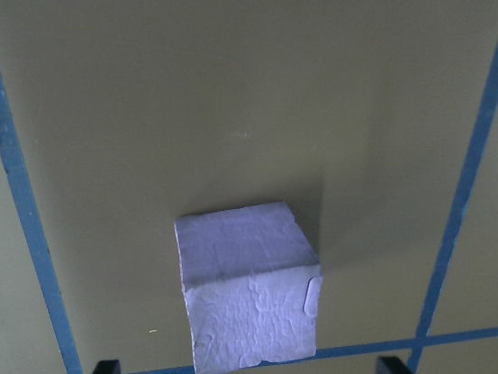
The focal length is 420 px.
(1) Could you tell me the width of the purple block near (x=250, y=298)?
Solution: 2.3 in.
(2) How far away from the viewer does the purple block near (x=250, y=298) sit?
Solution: 7.0 in.
